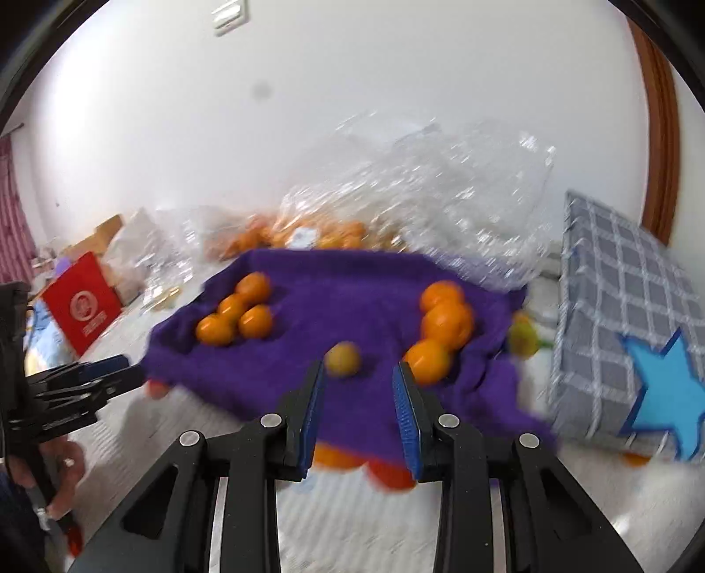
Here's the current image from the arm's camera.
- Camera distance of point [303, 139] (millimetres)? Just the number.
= 421
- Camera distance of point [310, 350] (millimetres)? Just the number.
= 243
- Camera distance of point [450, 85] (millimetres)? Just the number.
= 306
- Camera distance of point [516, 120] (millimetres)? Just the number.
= 304
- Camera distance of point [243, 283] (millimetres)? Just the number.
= 301
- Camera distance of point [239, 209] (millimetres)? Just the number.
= 542
